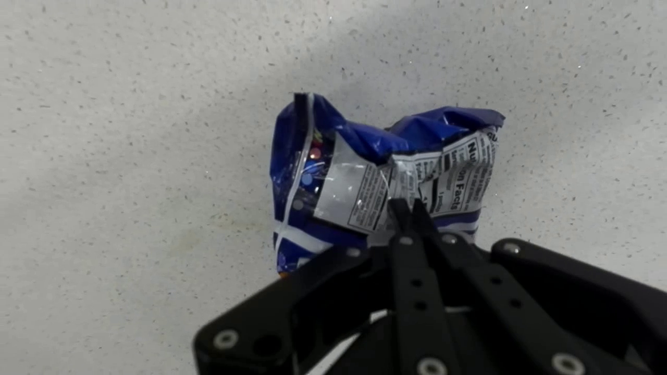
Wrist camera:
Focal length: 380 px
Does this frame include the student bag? No
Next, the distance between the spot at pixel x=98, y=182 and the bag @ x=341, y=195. Roughly 18.7 cm
